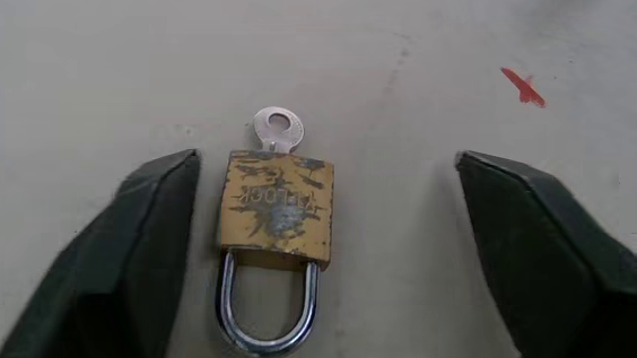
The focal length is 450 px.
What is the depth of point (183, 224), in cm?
8.9
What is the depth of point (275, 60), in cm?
12.3
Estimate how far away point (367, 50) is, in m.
0.129
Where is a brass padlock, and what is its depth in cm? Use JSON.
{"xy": [277, 203], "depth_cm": 9.1}
